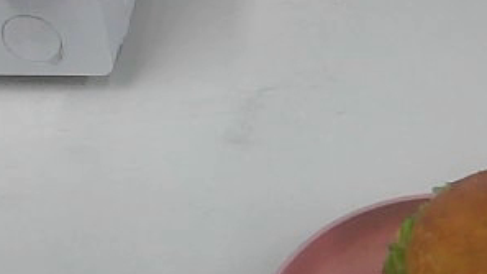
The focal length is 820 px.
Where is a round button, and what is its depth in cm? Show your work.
Location: (31, 40)
Endpoints: (2, 38), (59, 38)
Apparent size = 59 - 2 = 57 px
Real size ≈ 3.6 cm
Distance from the camera = focal length · real size / apparent size = 820 · 3.6 / 57 = 51.8 cm
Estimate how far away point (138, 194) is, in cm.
47.8
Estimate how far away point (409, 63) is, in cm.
54.9
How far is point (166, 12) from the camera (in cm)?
59.9
